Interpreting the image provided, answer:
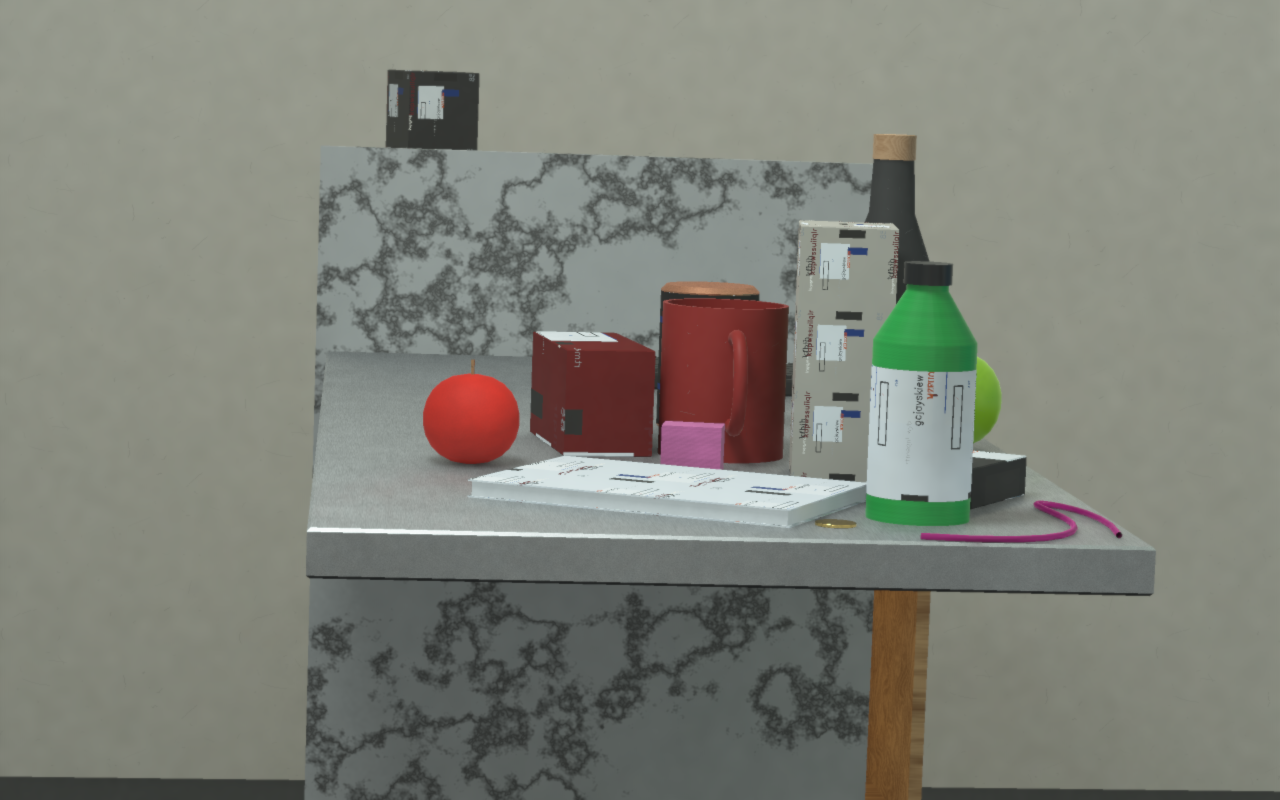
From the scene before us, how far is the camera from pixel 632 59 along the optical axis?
186.88 inches

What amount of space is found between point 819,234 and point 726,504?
262 millimetres

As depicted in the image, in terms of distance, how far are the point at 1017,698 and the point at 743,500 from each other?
299.8 cm

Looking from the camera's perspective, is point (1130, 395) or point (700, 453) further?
point (1130, 395)

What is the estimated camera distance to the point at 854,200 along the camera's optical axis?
9.775 feet

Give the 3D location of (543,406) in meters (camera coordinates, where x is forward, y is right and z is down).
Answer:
(2.335, -0.070, 0.005)

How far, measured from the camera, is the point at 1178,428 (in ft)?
16.05

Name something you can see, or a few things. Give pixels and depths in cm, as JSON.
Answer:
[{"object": "mug", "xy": [727, 372], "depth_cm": 224.5}]

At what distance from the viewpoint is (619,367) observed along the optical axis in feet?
7.41

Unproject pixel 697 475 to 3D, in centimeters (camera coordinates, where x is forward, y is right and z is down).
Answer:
(209.5, 3.7, 4.9)

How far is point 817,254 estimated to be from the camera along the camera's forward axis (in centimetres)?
215.5

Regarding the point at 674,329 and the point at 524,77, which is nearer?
the point at 674,329

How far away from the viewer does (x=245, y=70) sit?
4.69 meters

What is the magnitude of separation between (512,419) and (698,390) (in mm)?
144

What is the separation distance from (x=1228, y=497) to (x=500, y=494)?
9.993 ft

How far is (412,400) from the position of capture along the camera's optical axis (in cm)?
257.4

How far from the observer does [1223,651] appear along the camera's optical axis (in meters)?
4.94

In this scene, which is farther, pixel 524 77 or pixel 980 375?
pixel 524 77
